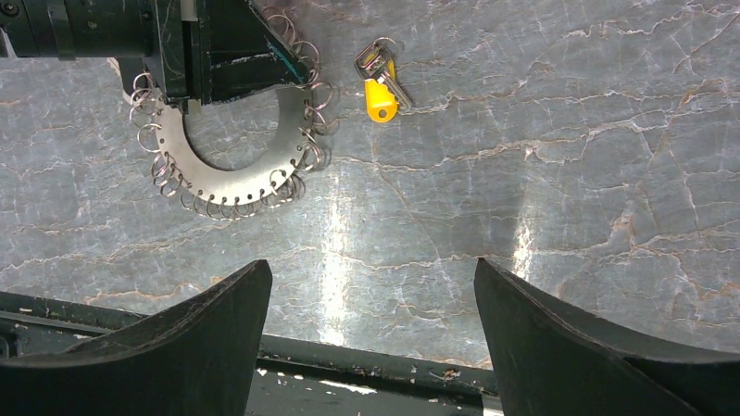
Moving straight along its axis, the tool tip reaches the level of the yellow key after 16 cm.
